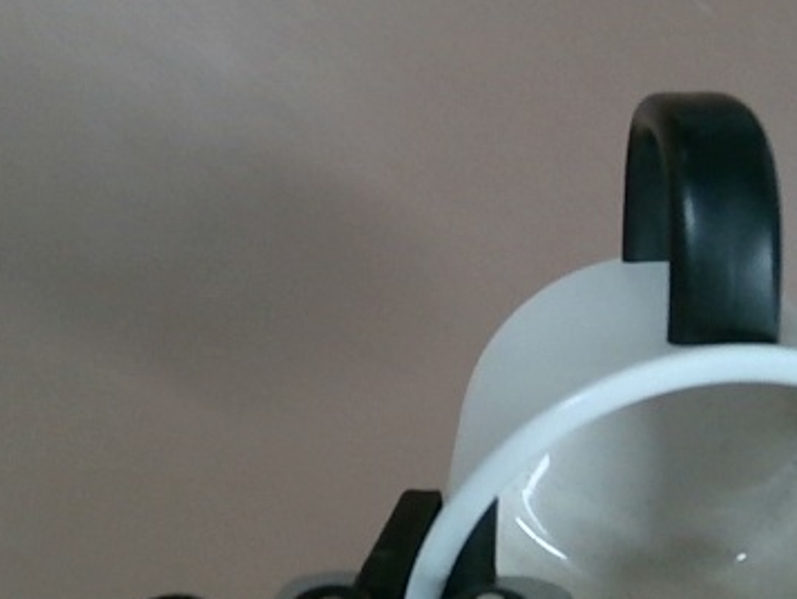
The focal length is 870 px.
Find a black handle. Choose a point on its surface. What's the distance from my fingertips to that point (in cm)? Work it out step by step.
Where the fingertips would meet: at (439, 571), depth ≈ 16.4 cm
Black handle: at (702, 188), depth ≈ 12.3 cm
Forward = object depth − fingertip depth = 12.3 − 16.4 = -4.1 cm
Right of the fingertips ≈ 4.0 cm
Down from the fingertips ≈ -7.0 cm
Straight-line distance = √(forward² + right² + down²) = √((-4.1)² + 4.0² + (-7.0)²) = 9.0 cm
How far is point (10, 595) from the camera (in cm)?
41.9
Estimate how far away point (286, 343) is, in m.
0.418
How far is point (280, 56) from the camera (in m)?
0.414
